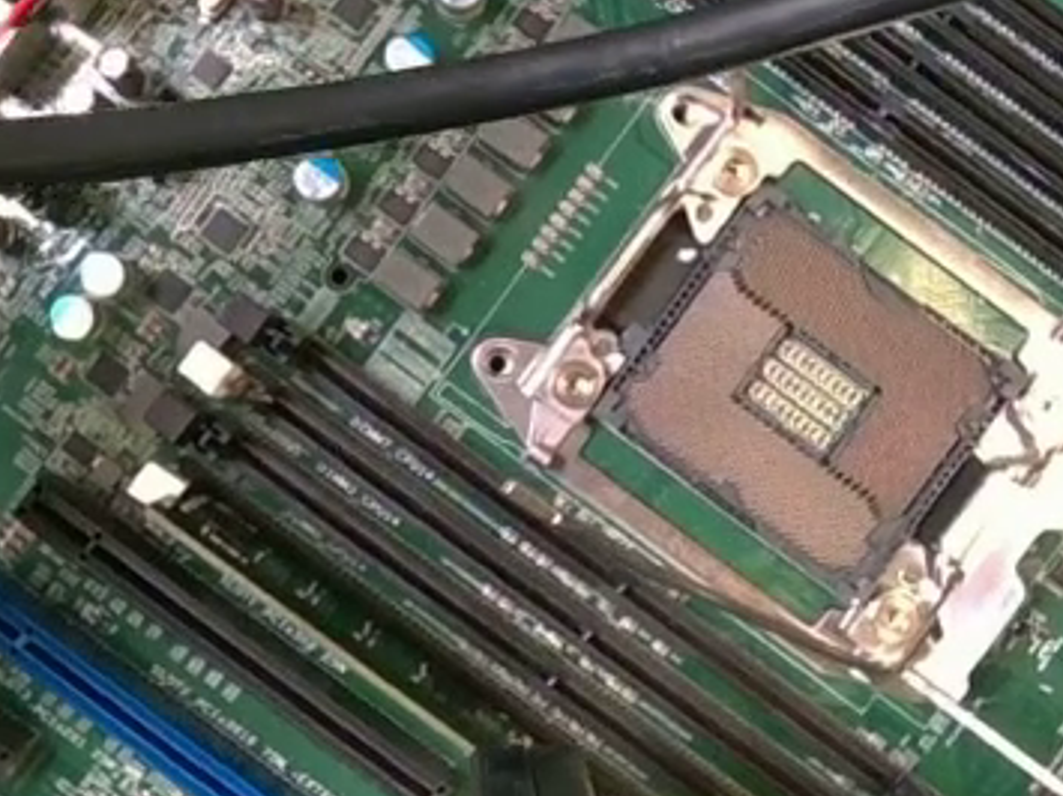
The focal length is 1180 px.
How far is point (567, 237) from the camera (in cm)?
21.3
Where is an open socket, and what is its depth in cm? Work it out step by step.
Location: (815, 393)
Edge pixels: (610, 257), (1025, 552)
Span in the image = sqrt((1025 - 610)**2 + (552 - 257)**2) = 509 px
True span ~ 8.7 cm
Depth = focal length * true span / span in the image = 1180 * 8.7 / 509 = 20.2 cm
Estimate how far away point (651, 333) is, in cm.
20.9
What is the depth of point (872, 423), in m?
0.210
